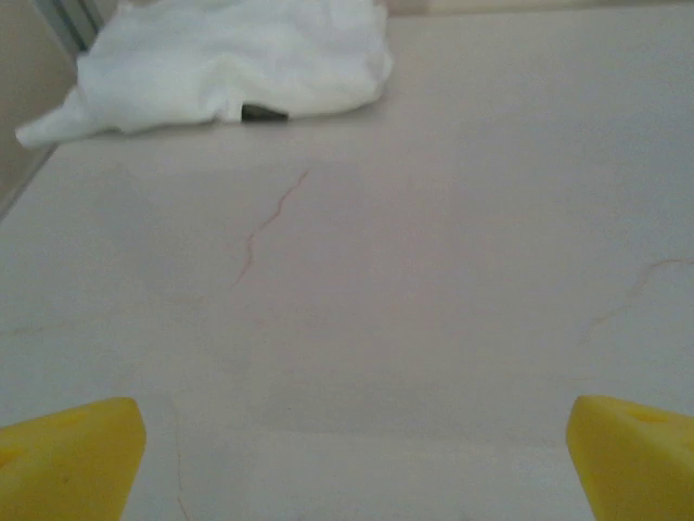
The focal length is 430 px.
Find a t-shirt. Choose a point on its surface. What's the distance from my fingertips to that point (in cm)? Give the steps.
Where the fingertips would meet: at (354, 418), depth ≈ 9.4 cm
T-shirt: at (228, 65), depth ≈ 29.7 cm
Forward = object depth - fingertip depth = 29.7 - 9.4 = 20.3 cm
Right of the fingertips ≈ -8.5 cm
Down from the fingertips ≈ -17.1 cm
Total distance = sqrt(forward^2 + right^2 + down^2) = sqrt(20.3^2 + (-8.5)^2 + (-17.1)^2) = 27.9 cm
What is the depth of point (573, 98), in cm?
31.0
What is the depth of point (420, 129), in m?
0.303
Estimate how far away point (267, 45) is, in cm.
30.1
